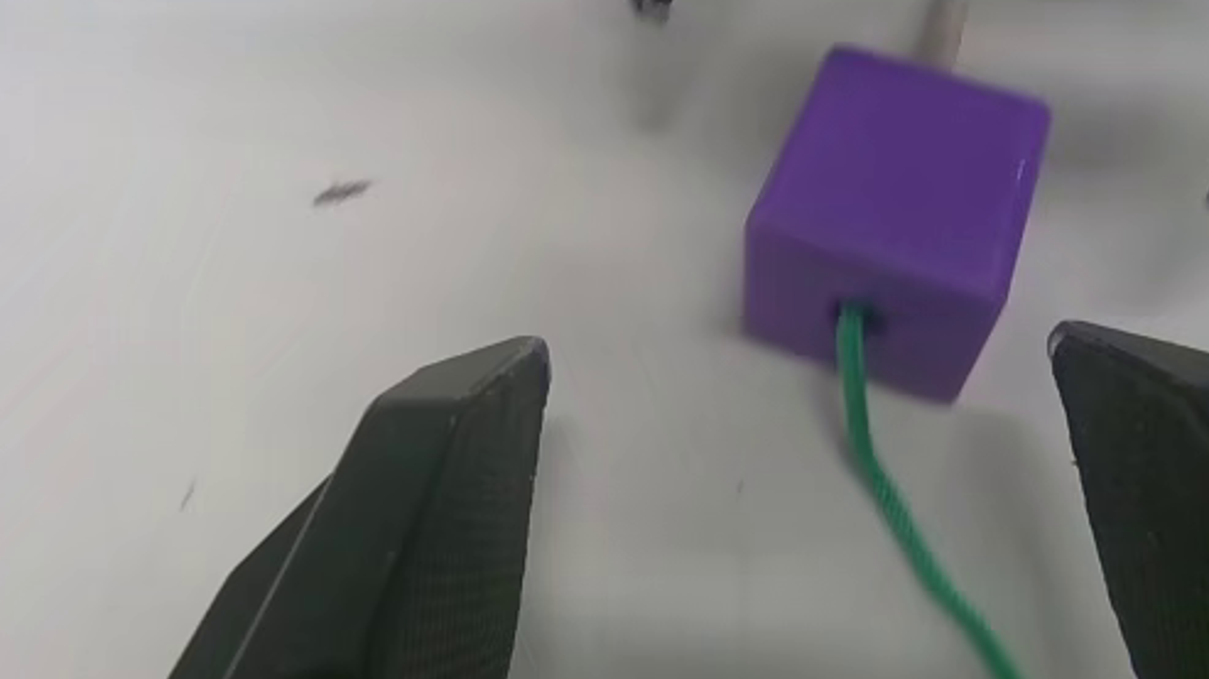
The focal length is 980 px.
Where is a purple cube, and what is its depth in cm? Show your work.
Position in the image: (893, 204)
Edges: (766, 184), (1015, 258)
Size in the image = √((1015 - 766)² + (258 - 184)²) = 260 px
Real size ≈ 2.9 cm
Distance = focal length × real size / size in the image = 980 × 2.9 / 260 = 10.9 cm
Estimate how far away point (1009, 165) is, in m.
0.113
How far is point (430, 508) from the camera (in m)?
0.065
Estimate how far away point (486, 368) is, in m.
0.086
